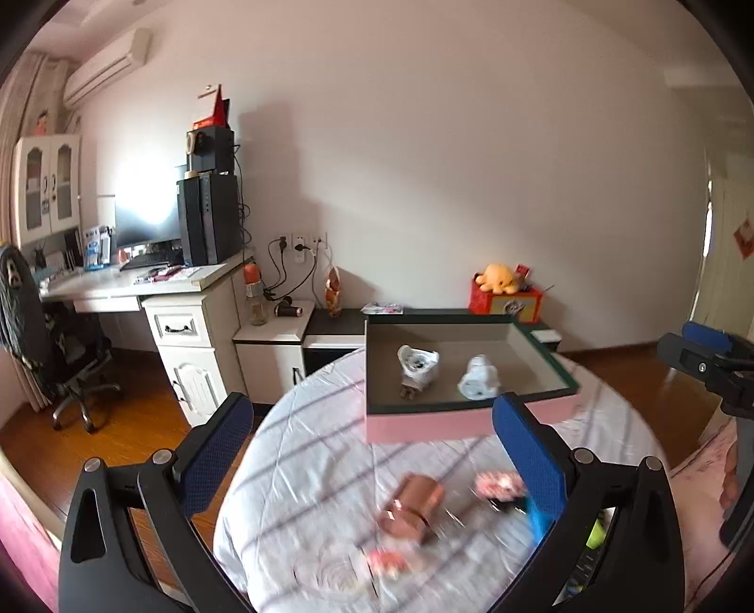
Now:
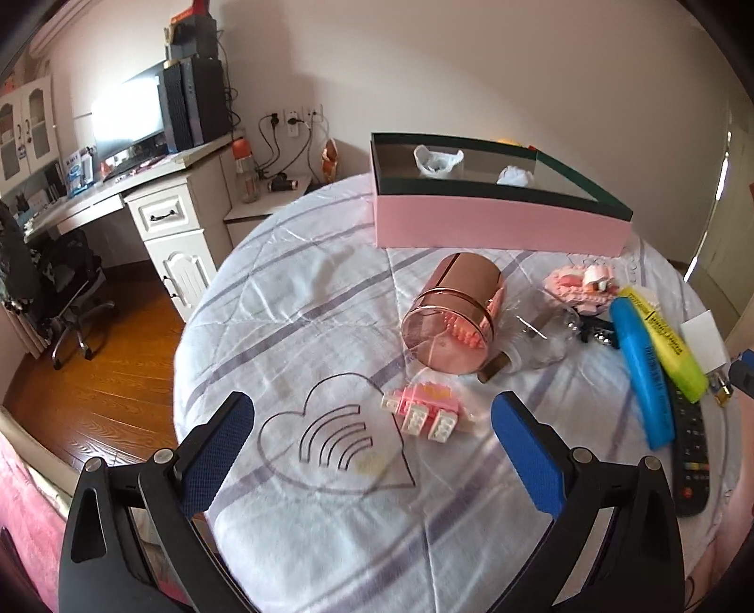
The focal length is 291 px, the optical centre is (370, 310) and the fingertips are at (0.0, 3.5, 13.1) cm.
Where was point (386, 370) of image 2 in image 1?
[366, 539]
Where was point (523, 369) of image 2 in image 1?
[448, 538]
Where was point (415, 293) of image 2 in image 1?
[388, 486]
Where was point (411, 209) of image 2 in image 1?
[390, 424]
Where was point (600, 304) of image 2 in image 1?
[515, 496]
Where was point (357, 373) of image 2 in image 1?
[349, 540]
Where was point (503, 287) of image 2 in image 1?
[440, 493]
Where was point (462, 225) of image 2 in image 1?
[429, 428]
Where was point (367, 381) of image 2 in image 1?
[355, 545]
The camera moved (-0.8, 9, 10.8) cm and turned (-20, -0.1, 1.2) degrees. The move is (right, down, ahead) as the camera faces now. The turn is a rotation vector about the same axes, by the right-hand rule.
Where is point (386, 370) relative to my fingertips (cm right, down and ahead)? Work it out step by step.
Match in image 1: (366, 539)
Lens distortion: too large to triangulate
Depth by eye ≈ 14.4 cm
Right of the camera = (x − centre x) × depth ÷ focal length = (386 − 370) × 14.4 ÷ 291 = 0.8 cm
Down from the camera = (y − centre y) × depth ÷ focal length = (370 − 310) × 14.4 ÷ 291 = 3.0 cm
From the fingertips = (right, down, depth) − fingertips = (0.8, 3.0, 14.4) − (0.0, 3.5, 13.1) = (0.8, -0.5, 1.3) cm
Would the fingertips close on that exact spot? maybe
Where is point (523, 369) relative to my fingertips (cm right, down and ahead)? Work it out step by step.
Match in image 1: (448, 538)
Lens distortion: too large to triangulate
Depth by eye ≈ 14.1 cm
Right of the camera ≈ 8.4 cm
Down from the camera ≈ 3.2 cm
From the fingertips = (right, down, depth) − fingertips = (8.4, 3.2, 14.1) − (0.0, 3.5, 13.1) = (8.4, -0.3, 1.0) cm
Would the fingertips close on that exact spot? no
